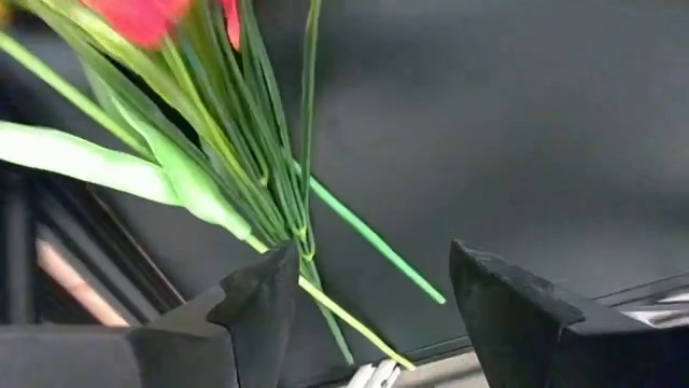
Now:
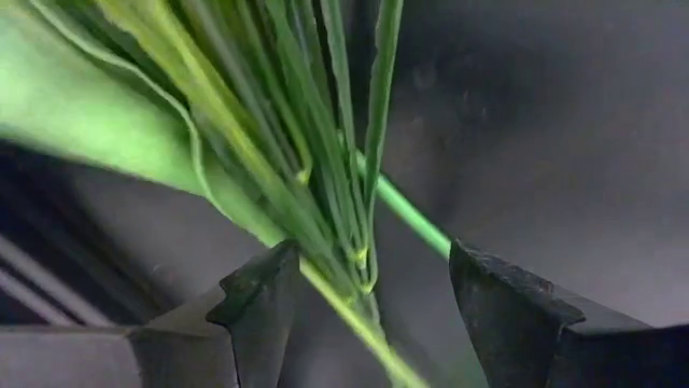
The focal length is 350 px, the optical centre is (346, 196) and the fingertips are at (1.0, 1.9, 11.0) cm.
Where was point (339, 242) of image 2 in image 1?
[287, 223]
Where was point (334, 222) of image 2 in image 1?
[283, 209]
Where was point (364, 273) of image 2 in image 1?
[305, 245]
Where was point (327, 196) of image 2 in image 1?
[278, 192]
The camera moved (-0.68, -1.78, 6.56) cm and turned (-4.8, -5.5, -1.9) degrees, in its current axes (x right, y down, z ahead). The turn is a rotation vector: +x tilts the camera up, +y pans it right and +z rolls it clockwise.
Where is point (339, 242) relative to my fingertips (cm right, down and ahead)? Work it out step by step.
Same point in image 1: (287, 223)
Lens distortion: small
With the camera's turn undone = (287, 223) rotated by (4.8, 5.5, 1.9) degrees = (321, 192)
Parallax in y = 192 − 242 = -50 px
Pixels from centre = 192 − 196 = -4 px
Depth = (focal length × move down − pixels from centre × move ahead) / parallax = (350 × (-1.78) − (-4) × 6.56) / (-50) = (-623 − (-26.24)) / (-50) = -596.76 / (-50) = 11.9 cm
Right of the camera = (x − centre x) × depth / focal length = (339 − 346) × 11.9 / 350 = -0.2 cm
Down from the camera = (y − centre y) × depth / focal length = (242 − 196) × 11.9 / 350 = 1.6 cm
From the fingertips = (right, down, depth) − fingertips = (-0.2, 1.6, 11.9) − (1.0, 1.9, 11.0) = (-1.2, -0.3, 0.9) cm
Between the fingers? maybe
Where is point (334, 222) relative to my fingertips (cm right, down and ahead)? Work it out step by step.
Same point in image 1: (283, 209)
Lens distortion: small
With the camera's turn undone = (283, 209) rotated by (4.8, 5.5, 1.9) degrees = (317, 178)
Parallax in y = 178 − 222 = -44 px
Pixels from centre = 178 − 196 = -18 px
Depth = (focal length × move down − pixels from centre × move ahead) / parallax = (350 × (-1.78) − (-18) × 6.56) / (-44) = (-623 − (-118.08)) / (-44) = -504.92 / (-44) = 11.5 cm
Right of the camera = (x − centre x) × depth / focal length = (334 − 346) × 11.5 / 350 = -0.4 cm
Down from the camera = (y − centre y) × depth / focal length = (222 − 196) × 11.5 / 350 = 0.9 cm
From the fingertips = (right, down, depth) − fingertips = (-0.4, 0.9, 11.5) − (1.0, 1.9, 11.0) = (-1.4, -1.0, 0.5) cm
Between the fingers? maybe
